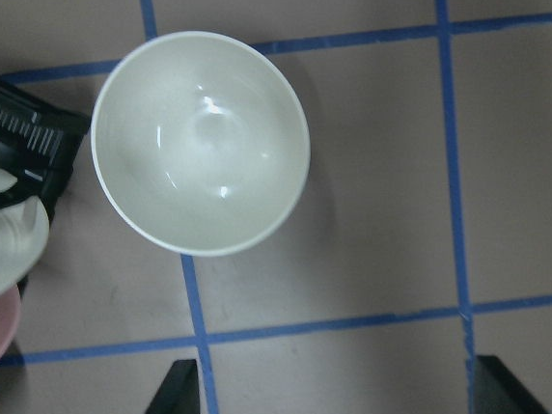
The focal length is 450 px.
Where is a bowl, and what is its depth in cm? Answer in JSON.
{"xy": [202, 144], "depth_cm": 37.8}
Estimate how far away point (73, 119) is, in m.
0.360
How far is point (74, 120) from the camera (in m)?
0.360
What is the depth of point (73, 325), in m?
0.401
